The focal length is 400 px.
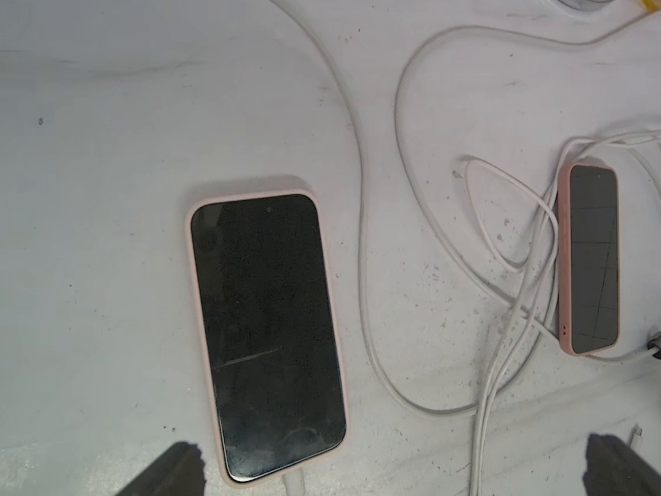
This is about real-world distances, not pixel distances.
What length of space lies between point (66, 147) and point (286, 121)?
112mm

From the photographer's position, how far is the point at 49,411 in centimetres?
21.4

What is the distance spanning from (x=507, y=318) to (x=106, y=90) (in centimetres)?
29.8

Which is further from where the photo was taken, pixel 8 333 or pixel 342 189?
pixel 342 189

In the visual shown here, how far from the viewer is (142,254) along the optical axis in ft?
0.734

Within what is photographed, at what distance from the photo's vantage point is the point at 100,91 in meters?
0.214

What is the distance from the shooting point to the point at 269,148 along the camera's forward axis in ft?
0.798

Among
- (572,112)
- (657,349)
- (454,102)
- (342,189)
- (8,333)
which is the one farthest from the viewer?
(657,349)

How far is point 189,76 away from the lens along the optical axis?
0.227m

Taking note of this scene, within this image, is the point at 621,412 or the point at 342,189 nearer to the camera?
the point at 342,189

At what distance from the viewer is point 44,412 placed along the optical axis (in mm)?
213

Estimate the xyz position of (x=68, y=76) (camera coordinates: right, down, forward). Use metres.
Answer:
(-0.128, -0.080, 0.210)

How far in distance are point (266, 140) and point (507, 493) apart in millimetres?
308

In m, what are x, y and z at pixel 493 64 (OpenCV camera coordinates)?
(0.128, -0.135, 0.294)

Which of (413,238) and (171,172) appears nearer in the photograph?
(171,172)

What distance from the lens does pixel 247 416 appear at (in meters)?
0.239

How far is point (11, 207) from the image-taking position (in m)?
0.205

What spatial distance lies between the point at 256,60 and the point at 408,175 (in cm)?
11.8

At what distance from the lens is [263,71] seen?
0.240 m

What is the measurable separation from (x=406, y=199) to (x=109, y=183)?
0.175 m

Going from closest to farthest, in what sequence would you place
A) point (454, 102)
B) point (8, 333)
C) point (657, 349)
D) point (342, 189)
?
point (8, 333) → point (342, 189) → point (454, 102) → point (657, 349)

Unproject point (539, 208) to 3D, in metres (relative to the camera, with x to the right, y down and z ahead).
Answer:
(0.173, -0.031, 0.312)

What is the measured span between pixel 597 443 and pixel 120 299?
215 mm
